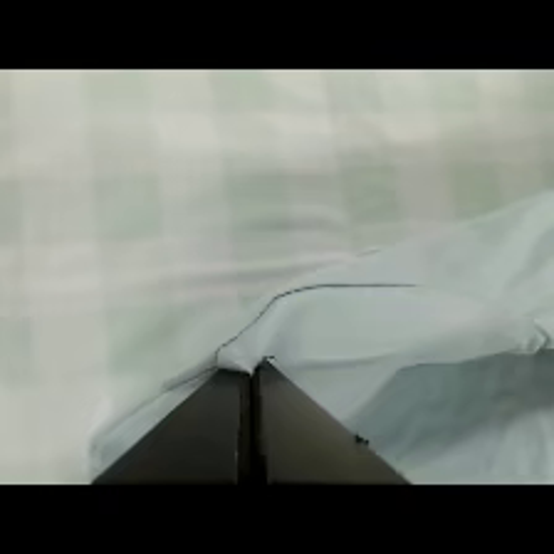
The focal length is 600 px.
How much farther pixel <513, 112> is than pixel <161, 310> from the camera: 85 mm.
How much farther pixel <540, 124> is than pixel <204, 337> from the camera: 86 mm.
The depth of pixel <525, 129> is 417 mm.
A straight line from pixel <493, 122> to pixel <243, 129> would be 179 mm long.
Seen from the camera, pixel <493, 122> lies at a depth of 412 mm.
